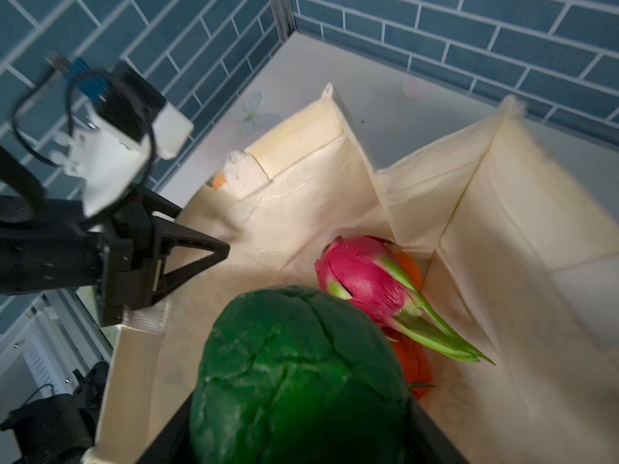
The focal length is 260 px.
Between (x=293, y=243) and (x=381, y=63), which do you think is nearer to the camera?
(x=293, y=243)

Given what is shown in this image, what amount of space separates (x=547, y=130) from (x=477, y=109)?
0.10 meters

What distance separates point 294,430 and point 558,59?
0.56 m

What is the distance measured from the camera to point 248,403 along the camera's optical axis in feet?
0.20

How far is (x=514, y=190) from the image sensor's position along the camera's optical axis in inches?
5.67

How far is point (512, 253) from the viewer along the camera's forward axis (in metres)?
0.16

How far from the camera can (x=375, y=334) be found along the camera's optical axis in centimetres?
7.8

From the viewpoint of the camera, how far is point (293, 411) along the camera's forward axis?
59 millimetres

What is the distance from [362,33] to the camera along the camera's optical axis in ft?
1.84

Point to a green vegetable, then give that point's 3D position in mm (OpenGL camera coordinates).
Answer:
(299,373), at (-3, -32, -62)

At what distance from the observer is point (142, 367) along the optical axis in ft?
0.60

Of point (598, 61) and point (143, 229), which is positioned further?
point (598, 61)

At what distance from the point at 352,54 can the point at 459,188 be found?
512 millimetres

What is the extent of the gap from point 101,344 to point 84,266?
0.42 meters

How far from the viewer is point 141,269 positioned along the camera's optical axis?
16.1 cm

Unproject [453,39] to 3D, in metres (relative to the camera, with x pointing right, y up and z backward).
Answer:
(0.239, 0.300, -0.464)

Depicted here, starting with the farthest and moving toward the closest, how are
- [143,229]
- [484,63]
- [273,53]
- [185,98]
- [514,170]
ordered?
1. [273,53]
2. [185,98]
3. [484,63]
4. [143,229]
5. [514,170]

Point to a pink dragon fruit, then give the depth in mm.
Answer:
(359, 277), 253 mm

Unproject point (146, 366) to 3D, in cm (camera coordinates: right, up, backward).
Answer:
(-12.2, -9.4, -18.5)
